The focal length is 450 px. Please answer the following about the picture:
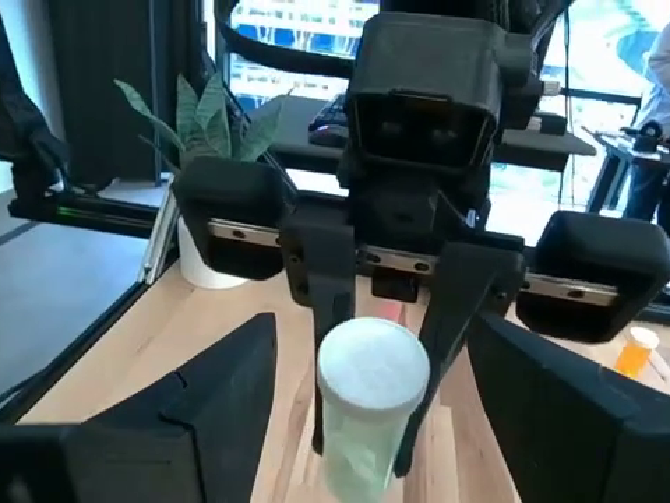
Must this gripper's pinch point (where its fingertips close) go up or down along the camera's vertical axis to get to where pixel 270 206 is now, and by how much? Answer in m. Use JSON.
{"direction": "up", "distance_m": 0.037}

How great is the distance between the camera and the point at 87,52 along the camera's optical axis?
8.329 ft

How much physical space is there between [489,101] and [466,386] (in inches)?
14.73

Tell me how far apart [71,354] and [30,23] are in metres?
2.678

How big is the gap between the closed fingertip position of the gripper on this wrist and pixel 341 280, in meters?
0.070

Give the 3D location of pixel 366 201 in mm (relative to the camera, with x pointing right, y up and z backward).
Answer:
(13, 20, -180)

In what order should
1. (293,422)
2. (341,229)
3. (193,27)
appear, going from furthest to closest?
(193,27) → (293,422) → (341,229)

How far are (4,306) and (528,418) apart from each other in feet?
7.121

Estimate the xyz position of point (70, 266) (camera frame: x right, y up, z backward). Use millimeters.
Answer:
(-1218, -67, -2078)

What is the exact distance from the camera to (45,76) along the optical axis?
8.228 feet

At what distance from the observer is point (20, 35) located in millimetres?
2302

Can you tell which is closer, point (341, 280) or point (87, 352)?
point (341, 280)

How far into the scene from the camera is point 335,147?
966 mm

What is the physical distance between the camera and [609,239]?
16.7cm

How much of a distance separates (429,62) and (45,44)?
9.985ft

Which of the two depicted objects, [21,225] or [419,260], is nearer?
[419,260]

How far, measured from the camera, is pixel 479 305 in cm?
16.5

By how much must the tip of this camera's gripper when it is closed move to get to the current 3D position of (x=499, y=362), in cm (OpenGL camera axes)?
(2.2, -0.4, 1.9)

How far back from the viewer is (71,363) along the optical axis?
423mm

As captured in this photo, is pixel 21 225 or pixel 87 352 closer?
pixel 87 352

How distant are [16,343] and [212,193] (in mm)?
1819

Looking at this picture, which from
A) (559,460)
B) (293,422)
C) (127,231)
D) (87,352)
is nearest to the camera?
(559,460)

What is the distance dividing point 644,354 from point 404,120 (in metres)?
0.452

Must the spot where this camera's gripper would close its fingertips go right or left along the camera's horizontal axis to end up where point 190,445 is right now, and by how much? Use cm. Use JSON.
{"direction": "left", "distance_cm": 3.0}

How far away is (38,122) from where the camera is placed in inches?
24.10

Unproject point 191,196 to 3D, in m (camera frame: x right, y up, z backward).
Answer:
(-0.061, 0.024, -0.193)

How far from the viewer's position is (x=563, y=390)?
70 mm
